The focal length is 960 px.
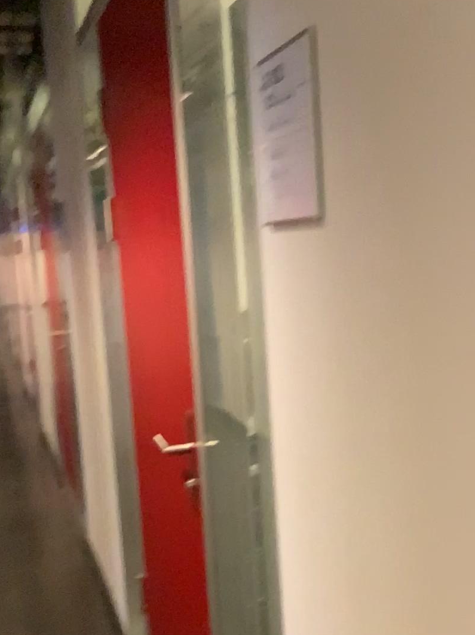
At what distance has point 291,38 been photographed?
1179 millimetres

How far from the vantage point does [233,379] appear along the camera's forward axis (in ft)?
6.07

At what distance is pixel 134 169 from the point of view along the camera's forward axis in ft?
7.93

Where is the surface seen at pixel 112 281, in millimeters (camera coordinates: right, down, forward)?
(-407, -116, 3126)

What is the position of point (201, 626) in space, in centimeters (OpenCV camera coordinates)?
(-8, 68, 207)

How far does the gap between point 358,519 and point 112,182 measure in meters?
1.84

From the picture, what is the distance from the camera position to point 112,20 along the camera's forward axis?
247 cm

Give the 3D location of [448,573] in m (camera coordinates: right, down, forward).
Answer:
(0.20, 0.24, 0.88)

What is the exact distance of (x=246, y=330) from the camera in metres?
1.83

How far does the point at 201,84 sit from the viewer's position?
70.9 inches

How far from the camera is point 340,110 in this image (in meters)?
1.05

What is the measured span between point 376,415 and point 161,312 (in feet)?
4.09

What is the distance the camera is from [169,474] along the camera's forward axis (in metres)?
2.25

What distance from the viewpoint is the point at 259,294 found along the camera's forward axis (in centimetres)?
171

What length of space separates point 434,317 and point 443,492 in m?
0.16
